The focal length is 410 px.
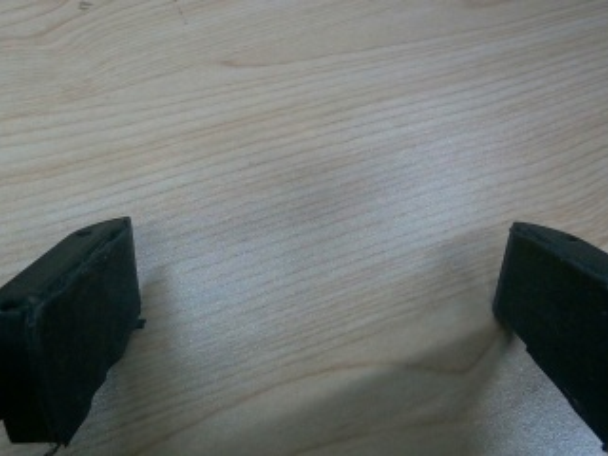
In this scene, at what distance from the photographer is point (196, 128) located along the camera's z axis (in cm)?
12.2

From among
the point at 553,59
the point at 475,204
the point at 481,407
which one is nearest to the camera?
the point at 481,407

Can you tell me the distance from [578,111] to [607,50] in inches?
1.26

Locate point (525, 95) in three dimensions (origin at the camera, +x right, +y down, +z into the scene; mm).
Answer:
(70, -42, 134)

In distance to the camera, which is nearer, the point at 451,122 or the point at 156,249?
the point at 156,249

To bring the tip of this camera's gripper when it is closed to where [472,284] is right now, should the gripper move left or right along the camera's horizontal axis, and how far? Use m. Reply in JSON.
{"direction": "right", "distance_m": 0.039}

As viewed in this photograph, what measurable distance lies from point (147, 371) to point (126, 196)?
0.047 m

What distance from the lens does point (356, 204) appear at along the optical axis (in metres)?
0.114

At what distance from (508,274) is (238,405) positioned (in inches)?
2.57

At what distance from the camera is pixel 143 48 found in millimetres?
134

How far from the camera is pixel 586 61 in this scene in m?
0.142

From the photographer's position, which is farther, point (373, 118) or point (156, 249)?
point (373, 118)

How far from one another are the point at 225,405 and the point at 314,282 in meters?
0.035

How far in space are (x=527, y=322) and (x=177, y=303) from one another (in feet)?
0.252

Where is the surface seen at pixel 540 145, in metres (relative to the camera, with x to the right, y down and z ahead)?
(0.070, -0.025, 0.126)

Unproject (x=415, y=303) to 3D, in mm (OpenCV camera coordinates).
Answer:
(27, 18, 103)

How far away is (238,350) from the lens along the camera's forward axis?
96 mm

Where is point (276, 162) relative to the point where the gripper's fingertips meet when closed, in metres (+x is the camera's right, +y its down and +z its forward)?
(-0.011, -0.026, 0.004)

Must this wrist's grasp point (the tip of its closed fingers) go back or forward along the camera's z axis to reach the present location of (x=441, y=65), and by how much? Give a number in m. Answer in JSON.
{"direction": "forward", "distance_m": 0.024}

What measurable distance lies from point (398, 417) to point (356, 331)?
0.020 meters

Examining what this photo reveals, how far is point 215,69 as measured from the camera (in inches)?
5.19

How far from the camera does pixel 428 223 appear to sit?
0.113 meters

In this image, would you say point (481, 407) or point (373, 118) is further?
point (373, 118)

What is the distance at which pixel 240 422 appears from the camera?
0.294 ft

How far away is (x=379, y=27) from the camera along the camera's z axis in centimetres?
14.4

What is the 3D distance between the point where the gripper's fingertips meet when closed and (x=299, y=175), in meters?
0.023

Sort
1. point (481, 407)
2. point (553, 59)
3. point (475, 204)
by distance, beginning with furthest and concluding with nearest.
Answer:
1. point (553, 59)
2. point (475, 204)
3. point (481, 407)
